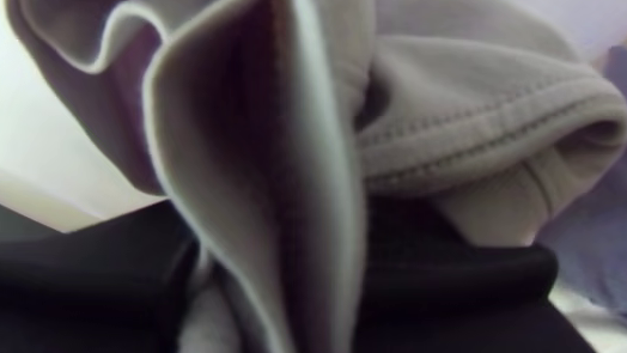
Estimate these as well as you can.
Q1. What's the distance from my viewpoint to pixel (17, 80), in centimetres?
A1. 57.7cm

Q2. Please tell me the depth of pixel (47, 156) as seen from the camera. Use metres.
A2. 0.846m

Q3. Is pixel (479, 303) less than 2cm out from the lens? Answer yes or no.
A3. no

